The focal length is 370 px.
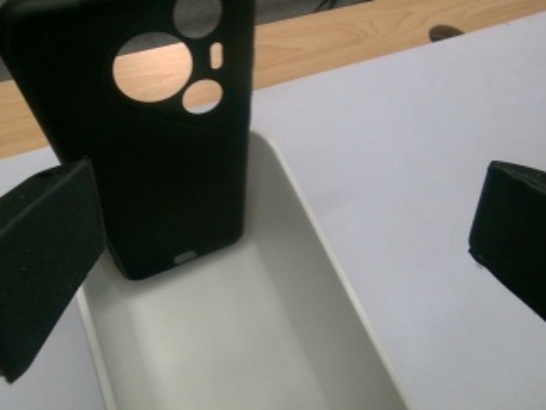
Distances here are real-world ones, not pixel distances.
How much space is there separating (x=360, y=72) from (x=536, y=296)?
301 millimetres

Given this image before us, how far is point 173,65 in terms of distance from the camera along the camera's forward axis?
0.34 metres

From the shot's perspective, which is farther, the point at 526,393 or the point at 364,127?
the point at 364,127

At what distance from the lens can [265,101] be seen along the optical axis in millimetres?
310

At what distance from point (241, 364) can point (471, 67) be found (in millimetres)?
347

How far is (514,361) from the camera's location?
0.777ft

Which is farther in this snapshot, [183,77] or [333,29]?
[333,29]

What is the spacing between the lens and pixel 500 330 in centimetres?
24.5

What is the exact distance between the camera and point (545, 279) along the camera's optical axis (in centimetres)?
7.4

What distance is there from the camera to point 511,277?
3.22 inches

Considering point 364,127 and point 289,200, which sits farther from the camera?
point 364,127

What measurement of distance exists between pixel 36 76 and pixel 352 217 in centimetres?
21.2

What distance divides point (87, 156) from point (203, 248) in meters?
0.10

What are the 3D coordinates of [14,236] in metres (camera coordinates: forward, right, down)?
(0.059, -0.043, 0.005)

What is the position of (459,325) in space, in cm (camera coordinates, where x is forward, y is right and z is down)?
(24.3, 12.1, 7.8)

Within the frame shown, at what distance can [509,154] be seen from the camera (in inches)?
12.58

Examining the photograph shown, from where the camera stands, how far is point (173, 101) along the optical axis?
0.477 ft

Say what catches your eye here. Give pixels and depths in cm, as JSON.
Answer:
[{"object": "bin", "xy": [243, 340], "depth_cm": 21.7}, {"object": "phone case", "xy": [157, 161], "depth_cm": 16.0}]
